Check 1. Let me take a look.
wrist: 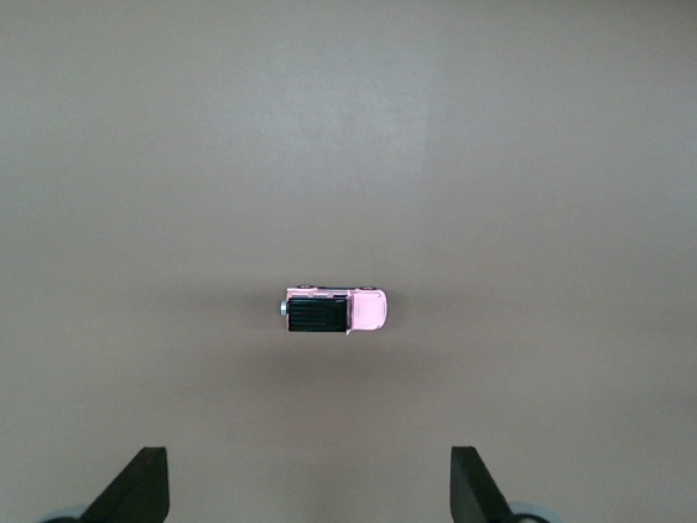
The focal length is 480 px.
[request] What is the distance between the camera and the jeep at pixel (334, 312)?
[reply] 57.5 cm
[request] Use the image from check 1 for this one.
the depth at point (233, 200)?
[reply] 59.7 cm
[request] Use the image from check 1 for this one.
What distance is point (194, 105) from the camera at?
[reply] 57.8 cm
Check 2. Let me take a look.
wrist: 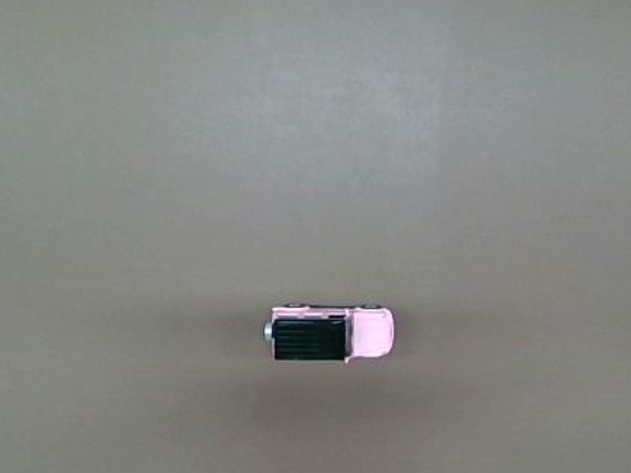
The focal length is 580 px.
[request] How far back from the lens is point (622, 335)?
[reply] 59.7 cm
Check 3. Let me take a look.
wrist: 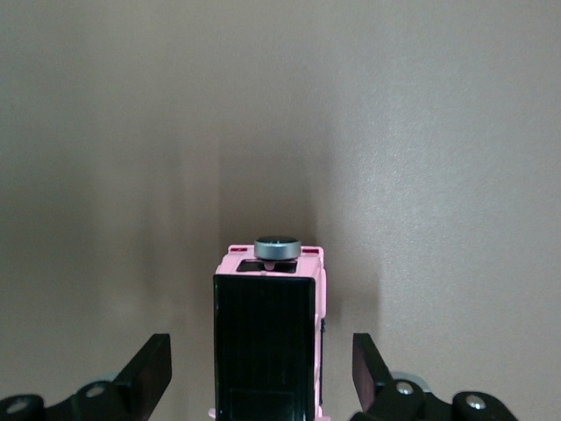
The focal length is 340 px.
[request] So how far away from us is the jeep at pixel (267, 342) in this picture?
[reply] 13.6 cm
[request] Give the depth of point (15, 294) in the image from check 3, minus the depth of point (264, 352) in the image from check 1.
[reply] -43.0 cm
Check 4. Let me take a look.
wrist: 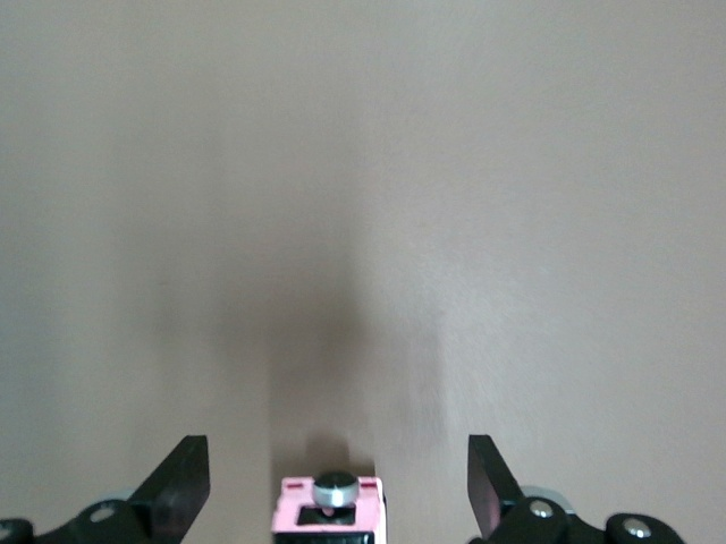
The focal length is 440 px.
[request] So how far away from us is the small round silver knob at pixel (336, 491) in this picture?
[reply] 18.6 cm
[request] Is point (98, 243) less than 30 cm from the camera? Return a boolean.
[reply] true
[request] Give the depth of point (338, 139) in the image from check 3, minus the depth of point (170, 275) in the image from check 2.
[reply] -44.6 cm
